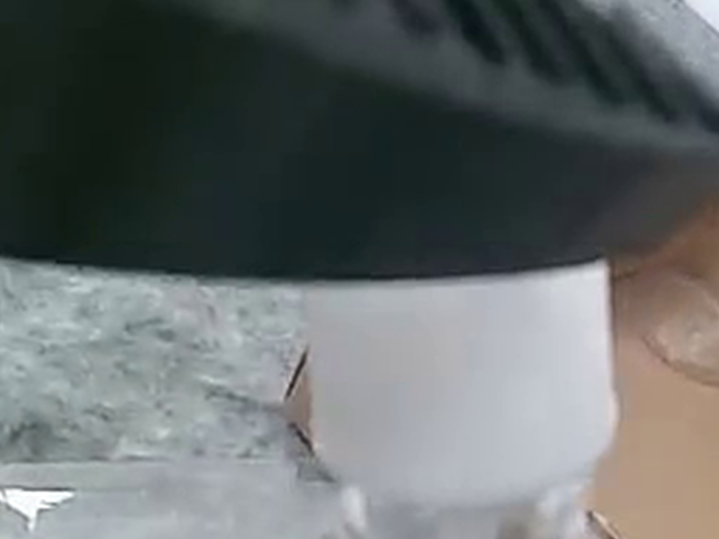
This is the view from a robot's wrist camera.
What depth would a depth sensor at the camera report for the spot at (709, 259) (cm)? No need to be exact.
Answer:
About 36cm.
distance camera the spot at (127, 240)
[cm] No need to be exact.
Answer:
About 5cm.
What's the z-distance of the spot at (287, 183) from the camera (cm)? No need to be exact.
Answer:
About 5cm.
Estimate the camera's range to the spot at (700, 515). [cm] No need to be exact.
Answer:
About 30cm.
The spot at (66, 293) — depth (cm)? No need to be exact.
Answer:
About 28cm.
